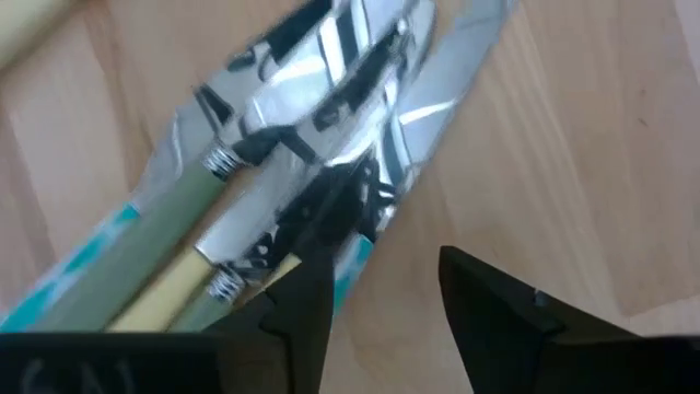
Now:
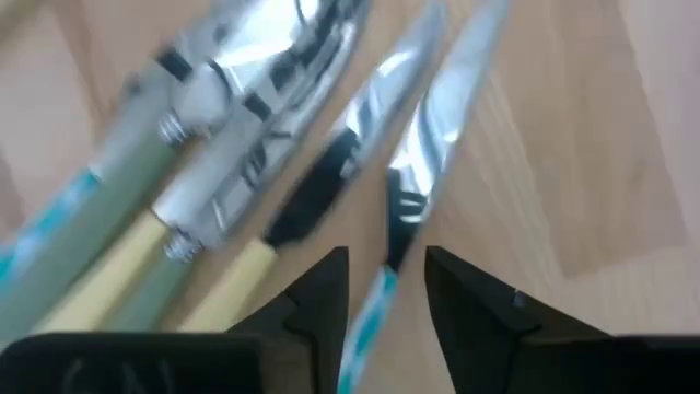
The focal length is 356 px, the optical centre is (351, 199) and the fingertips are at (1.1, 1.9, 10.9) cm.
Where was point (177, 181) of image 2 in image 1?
[221, 215]
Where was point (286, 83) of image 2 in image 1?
[328, 127]
